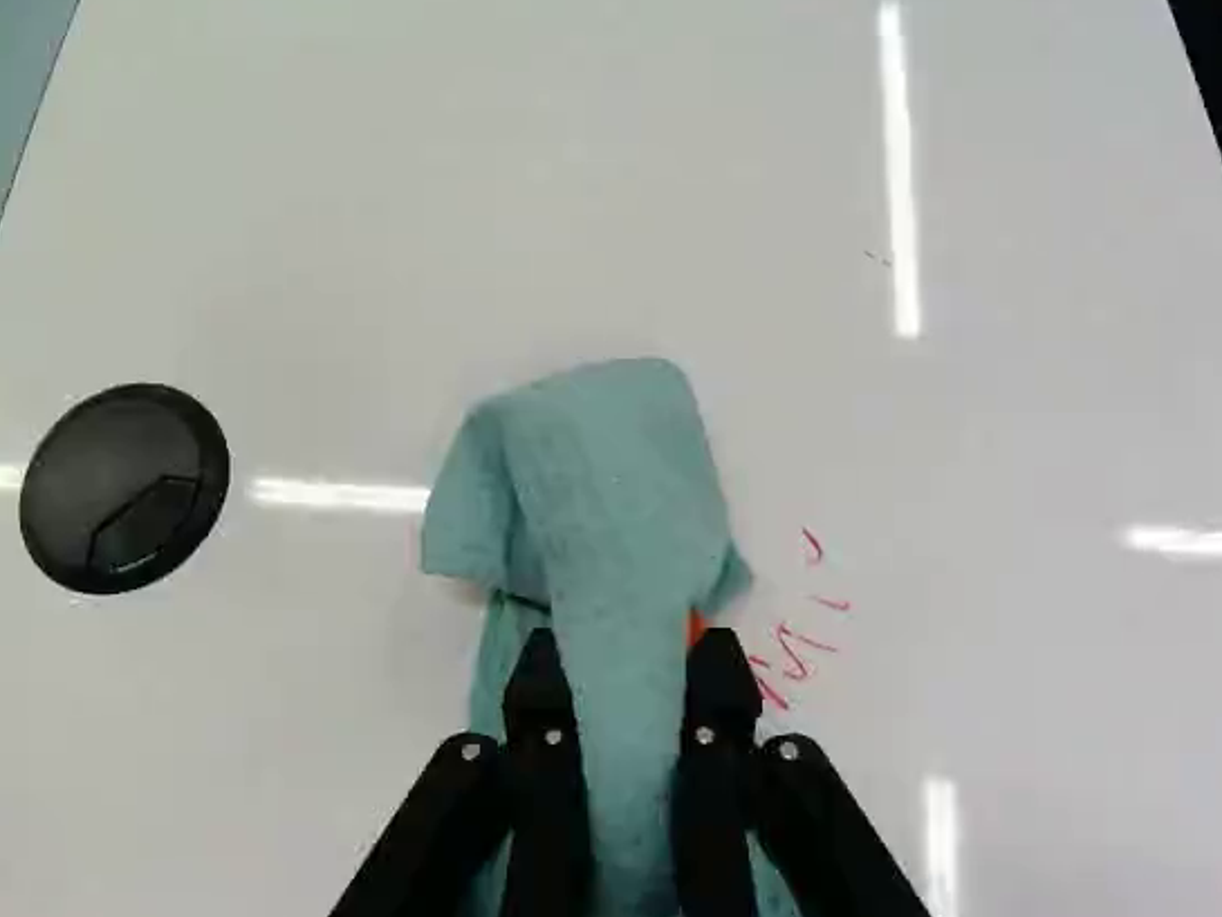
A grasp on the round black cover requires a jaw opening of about 3.1 inches.
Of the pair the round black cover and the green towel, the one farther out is the round black cover.
